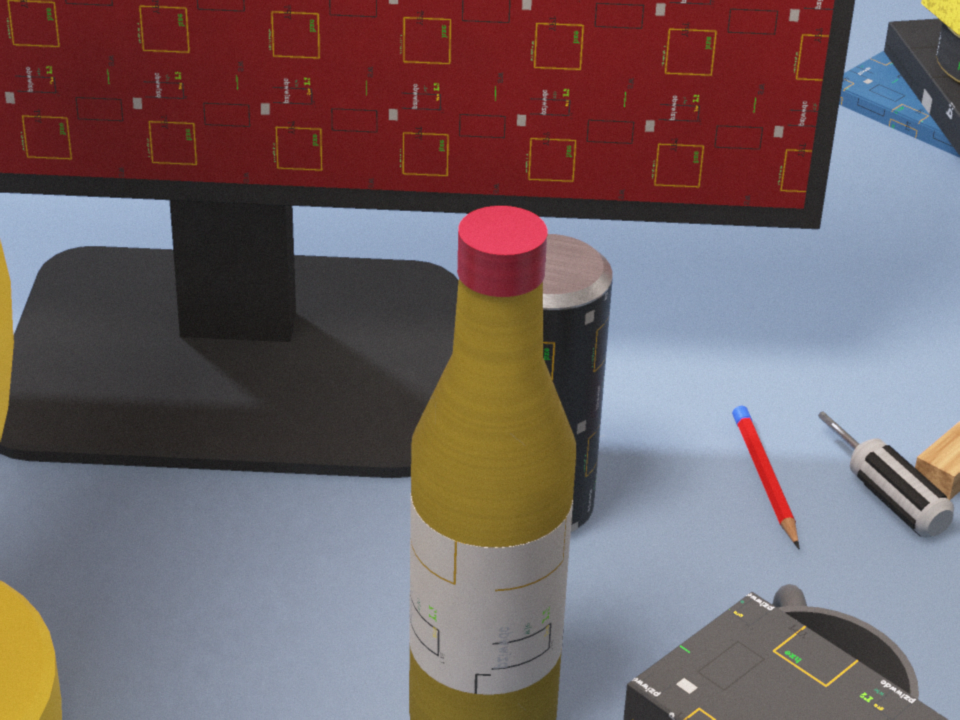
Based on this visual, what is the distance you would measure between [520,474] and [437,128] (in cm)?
24.9

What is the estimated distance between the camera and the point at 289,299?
0.976 meters

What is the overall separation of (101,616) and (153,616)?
0.022 metres

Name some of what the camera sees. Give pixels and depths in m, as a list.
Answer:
- bottle (491, 493): 0.702 m
- pencil (766, 472): 0.923 m

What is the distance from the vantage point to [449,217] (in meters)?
1.103

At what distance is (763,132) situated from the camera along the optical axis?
0.896m

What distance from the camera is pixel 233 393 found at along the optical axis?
955 millimetres

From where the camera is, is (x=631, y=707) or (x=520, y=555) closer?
(x=631, y=707)

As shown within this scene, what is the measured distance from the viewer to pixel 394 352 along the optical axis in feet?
3.230

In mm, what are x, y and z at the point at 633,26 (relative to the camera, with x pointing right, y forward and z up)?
(67, 867, 145)

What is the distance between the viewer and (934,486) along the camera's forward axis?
896mm

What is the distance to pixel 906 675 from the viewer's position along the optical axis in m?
0.720

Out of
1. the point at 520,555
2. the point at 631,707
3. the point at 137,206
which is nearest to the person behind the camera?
the point at 631,707

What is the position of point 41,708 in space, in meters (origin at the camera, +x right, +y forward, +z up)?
(-0.167, 0.760, -0.133)

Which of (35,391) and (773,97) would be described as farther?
(35,391)

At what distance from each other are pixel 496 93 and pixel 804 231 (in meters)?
0.277

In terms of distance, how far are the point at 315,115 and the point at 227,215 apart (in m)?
0.077

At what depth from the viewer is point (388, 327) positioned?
1.001 metres
